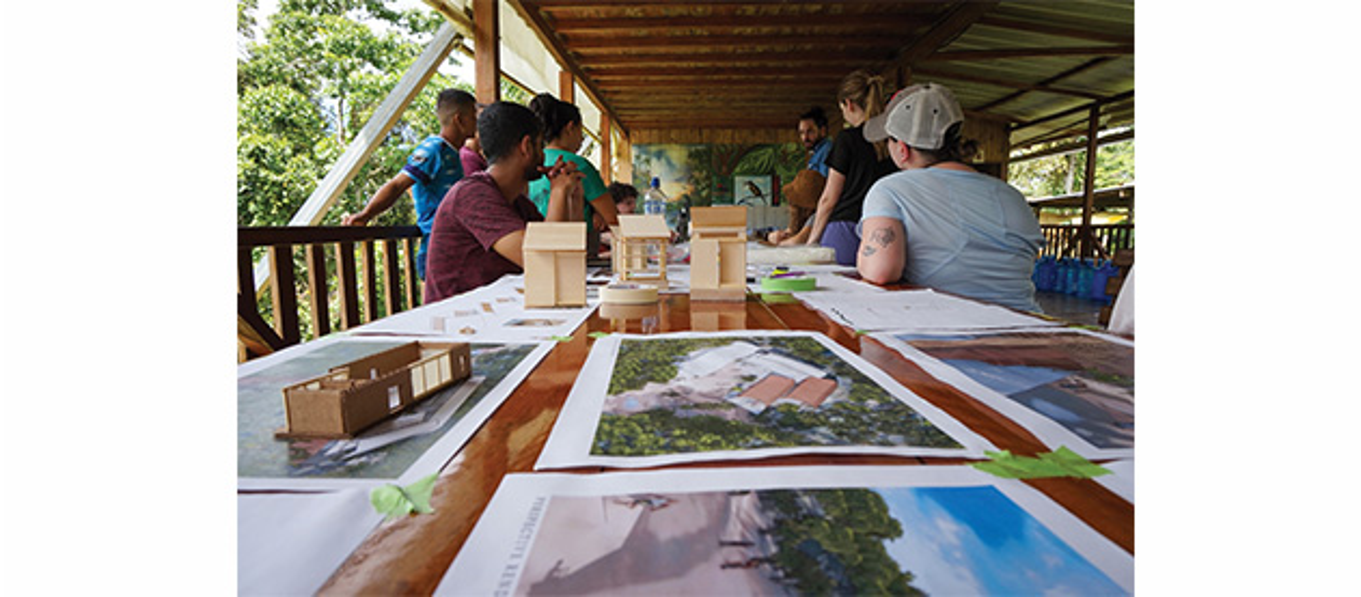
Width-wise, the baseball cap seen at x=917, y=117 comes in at 16.0 centimeters.
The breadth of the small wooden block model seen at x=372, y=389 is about 6.4 centimeters.
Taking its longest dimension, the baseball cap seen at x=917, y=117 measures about 24.7 centimeters.
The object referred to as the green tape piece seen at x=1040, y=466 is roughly 12.1 centimeters long.
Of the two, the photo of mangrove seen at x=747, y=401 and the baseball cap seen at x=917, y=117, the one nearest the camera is the photo of mangrove.
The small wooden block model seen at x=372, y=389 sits 70.0 centimeters from the camera.
